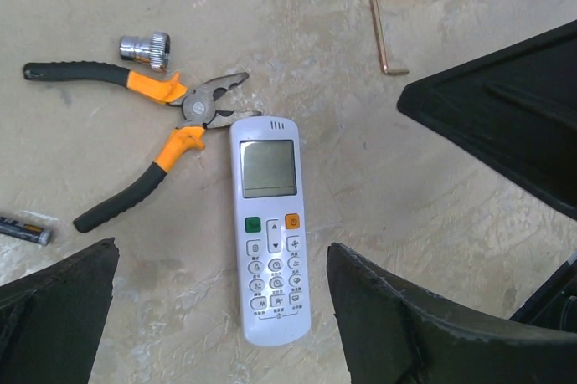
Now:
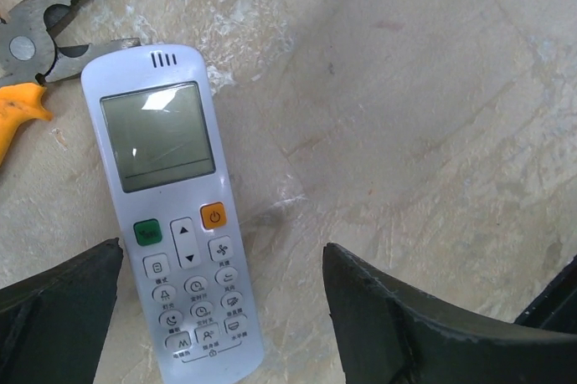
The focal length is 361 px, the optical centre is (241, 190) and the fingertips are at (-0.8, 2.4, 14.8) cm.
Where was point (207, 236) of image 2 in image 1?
[287, 233]
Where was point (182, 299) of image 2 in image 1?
[266, 273]
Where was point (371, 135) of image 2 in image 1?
[387, 191]
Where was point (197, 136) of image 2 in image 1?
[288, 172]
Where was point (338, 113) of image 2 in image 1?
[367, 173]
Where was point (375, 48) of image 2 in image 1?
[392, 137]
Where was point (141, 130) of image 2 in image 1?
[259, 163]
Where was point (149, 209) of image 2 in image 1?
[256, 210]
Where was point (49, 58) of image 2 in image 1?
[211, 115]
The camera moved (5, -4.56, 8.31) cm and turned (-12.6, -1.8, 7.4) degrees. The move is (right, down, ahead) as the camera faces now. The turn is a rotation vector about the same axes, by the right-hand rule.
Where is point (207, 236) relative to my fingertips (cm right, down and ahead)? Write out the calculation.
In image 1: (287, 233)
Lens distortion: small
Without the rotation = (287, 233) rotated by (12.6, 1.8, -7.4) degrees = (299, 146)
Parallax in x = 299 - 207 = 92 px
Pixels from centre = 299 - 241 = 58 px
Depth = (focal length * move right - pixels from centre * move ahead) / parallax = (361 * 5 - 58 * 8.31) / 92 = (1805 - 481.98) / 92 = 1323.02 / 92 = 14.4 cm
Right of the camera = (x - centre x) * depth / focal length = (207 - 241) * 14.4 / 361 = -1.4 cm
Down from the camera = (y - centre y) * depth / focal length = (236 - 190) * 14.4 / 361 = 1.8 cm
Offset = (right, down, depth) - fingertips = (-1.4, 1.8, 14.4) - (-0.8, 2.4, 14.8) = (-0.6, -0.6, -0.4) cm
Would the fingertips close on that exact spot? yes
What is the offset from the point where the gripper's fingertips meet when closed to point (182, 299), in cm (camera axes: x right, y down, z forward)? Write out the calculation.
In image 1: (266, 273)
Lens distortion: small
Without the rotation = (266, 273) rotated by (12.6, 1.8, -7.4) degrees = (282, 188)
Parallax in y = 188 - 299 = -111 px
Pixels from centre = 188 - 190 = -2 px
Depth = (focal length * move down - pixels from centre * move ahead) / parallax = (361 * (-4.56) - (-2) * 8.31) / (-111) = (-1646.16 - (-16.62)) / (-111) = -1629.54 / (-111) = 14.7 cm
Right of the camera = (x - centre x) * depth / focal length = (182 - 241) * 14.7 / 361 = -2.4 cm
Down from the camera = (y - centre y) * depth / focal length = (299 - 190) * 14.7 / 361 = 4.4 cm
Offset = (right, down, depth) - fingertips = (-2.4, 4.4, 14.7) - (-0.8, 2.4, 14.8) = (-1.6, 2.0, -0.1) cm
Would the fingertips close on that exact spot? maybe
